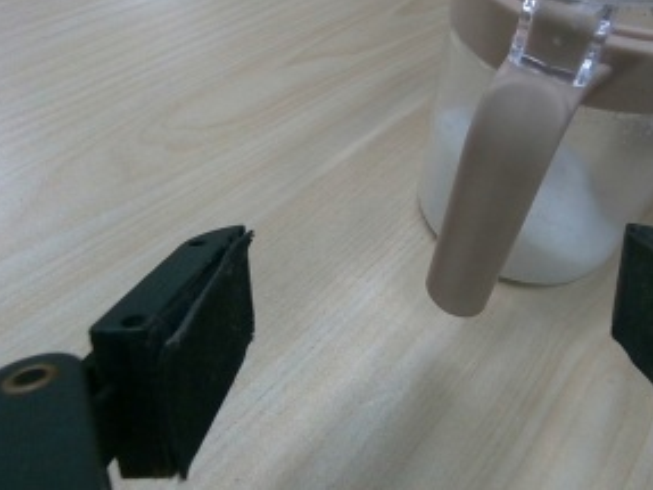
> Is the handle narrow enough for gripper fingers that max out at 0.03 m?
Yes
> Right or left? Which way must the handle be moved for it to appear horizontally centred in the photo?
Left
